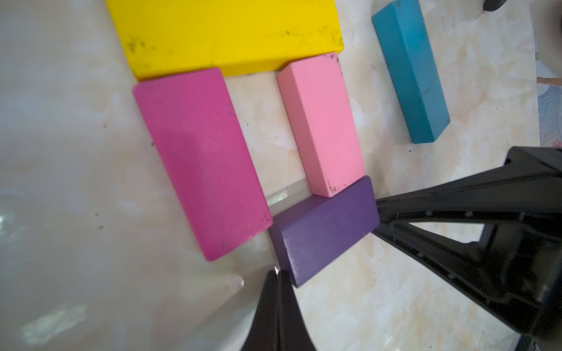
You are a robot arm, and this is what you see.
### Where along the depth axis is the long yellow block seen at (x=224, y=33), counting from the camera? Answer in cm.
It's about 6.8 centimeters away.

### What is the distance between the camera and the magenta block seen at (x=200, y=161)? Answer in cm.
Looks like 6.6 centimeters.

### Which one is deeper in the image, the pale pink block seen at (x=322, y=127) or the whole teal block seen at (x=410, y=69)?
It's the whole teal block.

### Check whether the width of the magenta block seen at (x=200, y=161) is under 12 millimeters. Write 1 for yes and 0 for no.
0

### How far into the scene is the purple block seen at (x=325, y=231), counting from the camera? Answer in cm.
9.2 centimeters from the camera.

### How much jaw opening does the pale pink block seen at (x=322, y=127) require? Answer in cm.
I'd say 3.1 centimeters.

